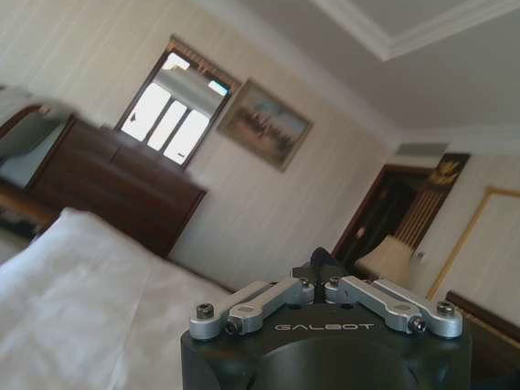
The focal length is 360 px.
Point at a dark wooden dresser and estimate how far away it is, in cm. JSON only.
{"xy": [96, 171], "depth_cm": 271.0}
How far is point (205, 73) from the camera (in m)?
3.25
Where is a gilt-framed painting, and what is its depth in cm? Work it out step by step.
Location: (259, 121)
Opposite edges: (231, 103), (299, 146)
Span in the image = sqrt((299 - 231)^2 + (146 - 103)^2) = 80 px
Actual span ≈ 78.9 cm
Distance from the camera = focal length * actual span / span in the image = 360 * 78.9 / 80 = 355.1 cm
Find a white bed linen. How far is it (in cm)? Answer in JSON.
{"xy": [96, 310], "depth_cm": 89.1}
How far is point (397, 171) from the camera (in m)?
3.67
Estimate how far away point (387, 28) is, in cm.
263.5
